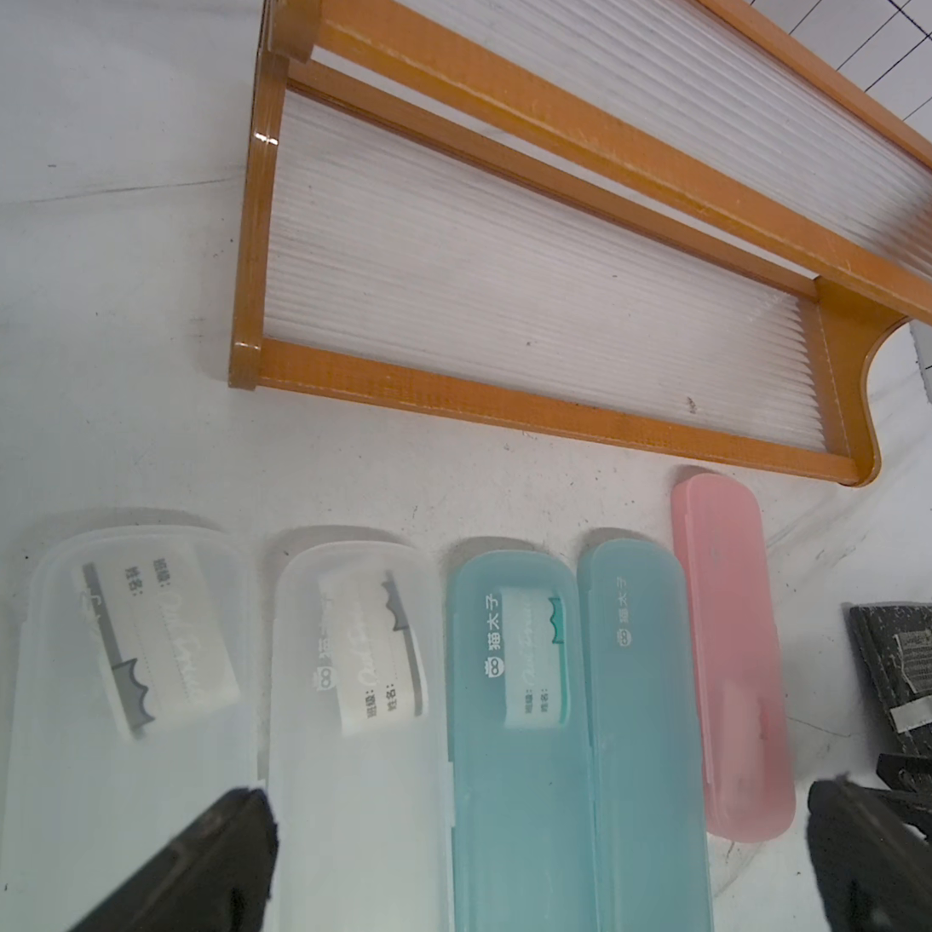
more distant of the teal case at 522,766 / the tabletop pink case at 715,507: tabletop pink case
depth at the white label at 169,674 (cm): 23.0
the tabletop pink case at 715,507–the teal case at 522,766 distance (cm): 22.7
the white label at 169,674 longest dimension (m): 0.071
